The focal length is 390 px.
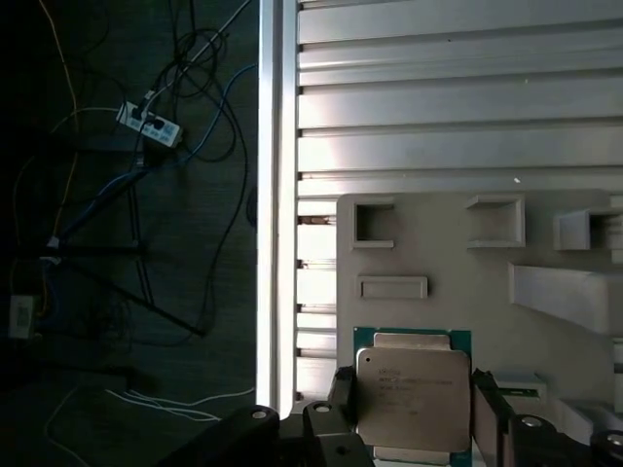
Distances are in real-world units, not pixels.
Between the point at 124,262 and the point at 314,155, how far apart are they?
1110mm

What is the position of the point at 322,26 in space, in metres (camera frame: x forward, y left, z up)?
(0.352, -0.012, 0.197)

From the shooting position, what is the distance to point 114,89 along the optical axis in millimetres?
1296

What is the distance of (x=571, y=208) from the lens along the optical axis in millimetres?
305

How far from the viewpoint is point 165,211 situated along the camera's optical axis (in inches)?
49.44

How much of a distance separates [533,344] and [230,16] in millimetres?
1301

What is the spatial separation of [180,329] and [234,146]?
609 mm

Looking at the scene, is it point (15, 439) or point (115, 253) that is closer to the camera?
point (115, 253)

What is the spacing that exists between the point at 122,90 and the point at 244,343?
0.937 meters

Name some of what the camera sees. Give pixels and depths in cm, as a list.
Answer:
- ribbed silvery aluminium table (438, 96): 33.2 cm

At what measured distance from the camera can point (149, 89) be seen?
1.274m

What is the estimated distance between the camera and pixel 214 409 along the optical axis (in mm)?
1211

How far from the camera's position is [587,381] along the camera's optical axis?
0.987ft

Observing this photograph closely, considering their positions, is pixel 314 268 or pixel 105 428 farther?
pixel 105 428

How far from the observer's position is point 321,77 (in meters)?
0.351

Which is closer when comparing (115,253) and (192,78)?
(115,253)

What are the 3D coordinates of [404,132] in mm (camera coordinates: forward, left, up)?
(337, -83, 95)

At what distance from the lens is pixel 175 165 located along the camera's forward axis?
1252mm
